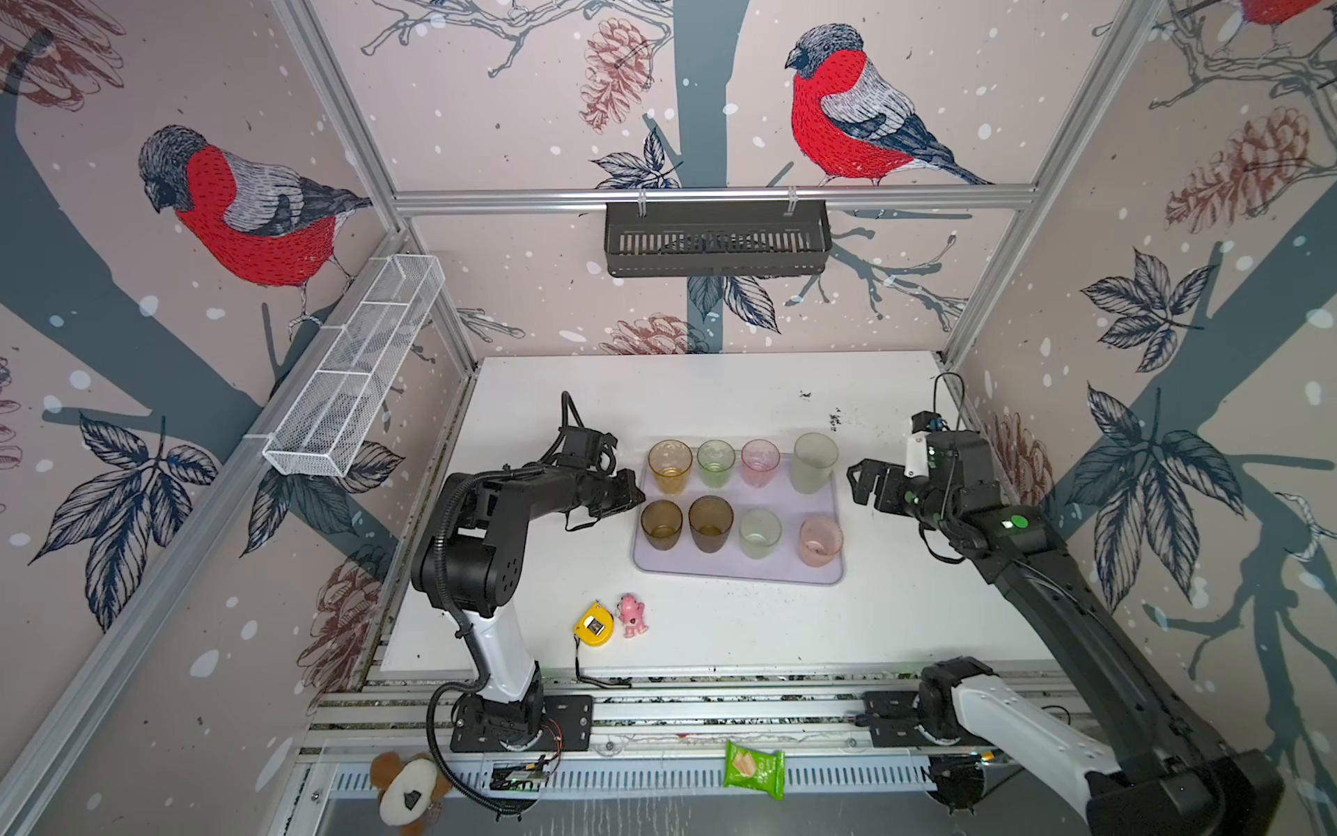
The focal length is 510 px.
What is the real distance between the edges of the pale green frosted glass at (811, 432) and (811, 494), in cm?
13.8
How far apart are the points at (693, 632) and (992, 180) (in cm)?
97.2
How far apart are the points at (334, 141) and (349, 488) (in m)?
0.573
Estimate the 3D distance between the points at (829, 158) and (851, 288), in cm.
30.5
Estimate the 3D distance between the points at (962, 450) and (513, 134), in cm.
87.2
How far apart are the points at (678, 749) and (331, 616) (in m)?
0.579
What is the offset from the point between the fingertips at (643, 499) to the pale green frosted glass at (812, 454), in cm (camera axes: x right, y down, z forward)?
31.5, -9.3, -5.2
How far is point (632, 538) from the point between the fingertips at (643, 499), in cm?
8.5
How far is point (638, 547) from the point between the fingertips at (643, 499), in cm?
10.0
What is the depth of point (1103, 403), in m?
0.800
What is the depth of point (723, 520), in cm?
86.5
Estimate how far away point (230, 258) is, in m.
0.641
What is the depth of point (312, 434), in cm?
70.6
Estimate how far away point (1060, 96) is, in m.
0.832
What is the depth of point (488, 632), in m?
0.548
